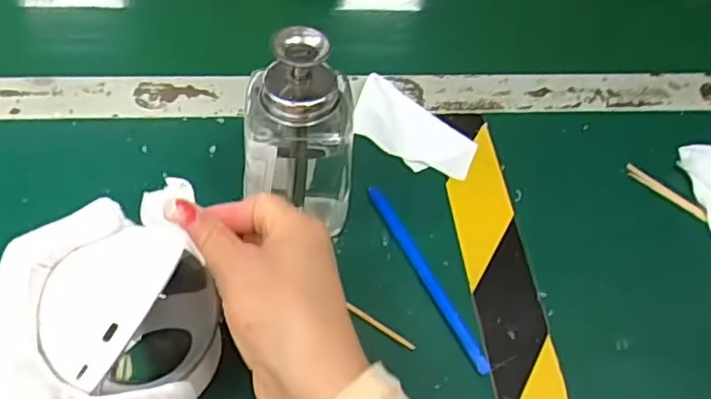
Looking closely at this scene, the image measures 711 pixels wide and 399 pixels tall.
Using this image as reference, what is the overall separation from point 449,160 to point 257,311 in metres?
0.209

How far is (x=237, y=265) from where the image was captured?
268mm

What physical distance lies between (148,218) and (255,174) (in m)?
0.062

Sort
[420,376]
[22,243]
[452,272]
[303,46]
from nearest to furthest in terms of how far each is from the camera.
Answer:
1. [22,243]
2. [303,46]
3. [420,376]
4. [452,272]

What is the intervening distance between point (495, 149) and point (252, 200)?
0.647ft

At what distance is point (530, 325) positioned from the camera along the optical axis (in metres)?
0.351

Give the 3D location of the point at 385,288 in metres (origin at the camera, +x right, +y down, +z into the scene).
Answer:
(0.017, 0.051, 0.361)

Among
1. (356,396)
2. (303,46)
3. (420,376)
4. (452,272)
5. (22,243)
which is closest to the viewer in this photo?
(356,396)

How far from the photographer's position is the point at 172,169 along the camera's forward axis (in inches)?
15.88

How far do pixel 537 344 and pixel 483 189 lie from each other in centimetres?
10.8

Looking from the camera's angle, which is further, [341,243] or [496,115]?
[496,115]

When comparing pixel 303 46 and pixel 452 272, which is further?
pixel 452 272

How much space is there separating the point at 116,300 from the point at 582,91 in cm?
37.3

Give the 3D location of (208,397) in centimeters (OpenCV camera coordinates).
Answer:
(-7.2, 9.8, 31.3)

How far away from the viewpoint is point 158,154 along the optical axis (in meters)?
0.408

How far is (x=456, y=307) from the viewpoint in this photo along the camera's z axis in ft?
1.156

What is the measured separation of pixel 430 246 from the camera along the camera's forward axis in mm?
380

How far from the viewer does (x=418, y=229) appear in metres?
0.388

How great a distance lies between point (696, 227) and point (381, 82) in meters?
0.230

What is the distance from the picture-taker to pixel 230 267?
0.885ft

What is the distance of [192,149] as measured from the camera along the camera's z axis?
1.352ft

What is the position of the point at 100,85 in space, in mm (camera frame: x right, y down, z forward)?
(-178, -80, 443)

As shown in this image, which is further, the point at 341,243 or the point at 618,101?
the point at 618,101
